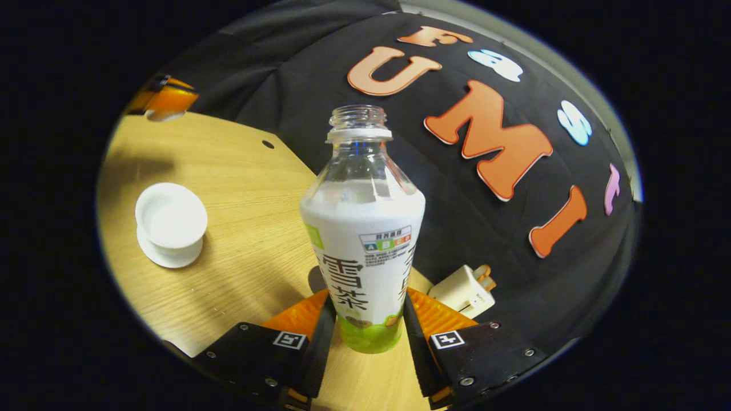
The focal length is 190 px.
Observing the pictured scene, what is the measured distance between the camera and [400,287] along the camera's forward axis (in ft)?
0.30

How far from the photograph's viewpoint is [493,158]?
415mm

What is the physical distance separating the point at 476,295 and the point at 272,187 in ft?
1.79

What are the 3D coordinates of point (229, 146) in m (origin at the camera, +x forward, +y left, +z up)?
(0.379, 0.383, 0.204)

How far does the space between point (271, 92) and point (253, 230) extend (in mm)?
725

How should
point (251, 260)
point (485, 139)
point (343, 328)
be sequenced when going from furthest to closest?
point (485, 139)
point (251, 260)
point (343, 328)

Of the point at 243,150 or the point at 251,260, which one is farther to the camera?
the point at 243,150

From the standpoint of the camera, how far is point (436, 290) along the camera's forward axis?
1.458 ft

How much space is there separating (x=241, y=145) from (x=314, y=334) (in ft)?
1.92

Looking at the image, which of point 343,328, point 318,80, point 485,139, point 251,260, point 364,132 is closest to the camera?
point 364,132

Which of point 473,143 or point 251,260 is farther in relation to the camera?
point 473,143

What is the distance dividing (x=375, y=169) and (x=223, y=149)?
0.49 meters

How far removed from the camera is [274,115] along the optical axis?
2.004 ft

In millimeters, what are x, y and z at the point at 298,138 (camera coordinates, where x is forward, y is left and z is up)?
(601, 251, 303)

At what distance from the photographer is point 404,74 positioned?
1.502 feet

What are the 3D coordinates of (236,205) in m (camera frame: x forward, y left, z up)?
(0.267, 0.231, 0.010)

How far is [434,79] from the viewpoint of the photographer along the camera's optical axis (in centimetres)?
42.6

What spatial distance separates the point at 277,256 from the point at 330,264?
0.22 metres

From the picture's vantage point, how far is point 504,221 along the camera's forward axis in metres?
0.43

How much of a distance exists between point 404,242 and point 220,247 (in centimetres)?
25.0

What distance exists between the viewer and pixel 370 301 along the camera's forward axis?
8.5 centimetres

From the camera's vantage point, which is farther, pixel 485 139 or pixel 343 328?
pixel 485 139

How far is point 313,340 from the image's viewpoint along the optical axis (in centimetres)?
6.6
